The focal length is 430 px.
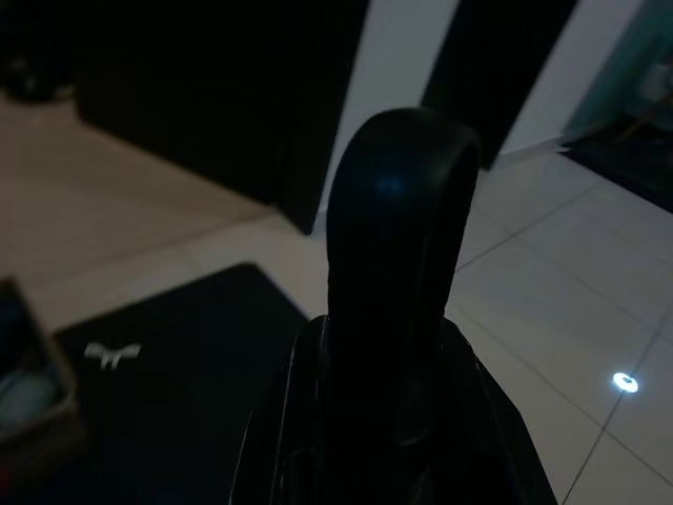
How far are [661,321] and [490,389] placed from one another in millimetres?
1585

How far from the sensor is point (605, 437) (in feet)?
3.08

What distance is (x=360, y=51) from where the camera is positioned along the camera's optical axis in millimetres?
1073

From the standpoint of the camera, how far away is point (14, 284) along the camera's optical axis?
2.562 feet

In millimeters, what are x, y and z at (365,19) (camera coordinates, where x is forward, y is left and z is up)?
(1019, -73, 546)

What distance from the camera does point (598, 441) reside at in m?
0.93

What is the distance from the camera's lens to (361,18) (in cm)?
101.0

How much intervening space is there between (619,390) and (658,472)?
0.20 metres

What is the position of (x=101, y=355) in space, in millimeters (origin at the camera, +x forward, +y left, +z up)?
(891, 493, -230)

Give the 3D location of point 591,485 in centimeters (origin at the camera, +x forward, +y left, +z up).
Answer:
(85.3, -51.9, -48.6)

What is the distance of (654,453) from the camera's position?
92.0 centimetres

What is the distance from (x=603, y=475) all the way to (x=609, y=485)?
0.79 inches

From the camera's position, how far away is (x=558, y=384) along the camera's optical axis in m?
1.03

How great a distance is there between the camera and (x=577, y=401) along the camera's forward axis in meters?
1.00

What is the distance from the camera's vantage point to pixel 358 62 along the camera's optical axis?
3.584 ft
